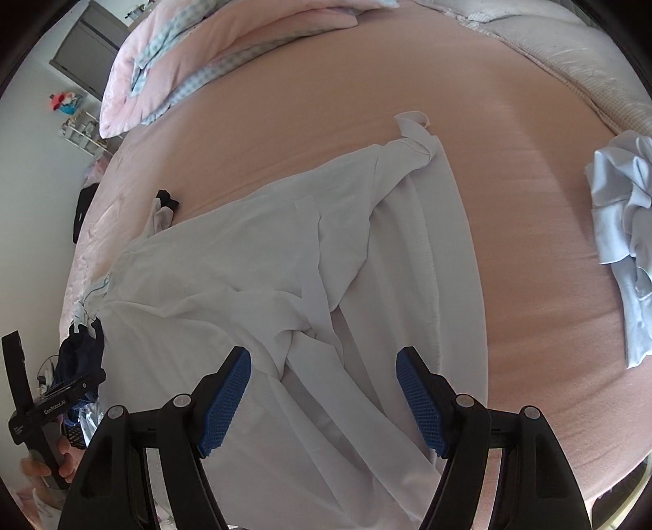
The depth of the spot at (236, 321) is eighteen centimetres.
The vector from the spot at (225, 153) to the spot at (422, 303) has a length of twenty-nine centimetres.
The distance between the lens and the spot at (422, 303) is thirteen centimetres.
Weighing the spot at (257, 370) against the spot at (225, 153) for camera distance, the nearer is the spot at (257, 370).
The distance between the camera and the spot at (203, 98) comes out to forty-three centimetres.
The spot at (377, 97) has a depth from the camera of twenty-one centimetres.
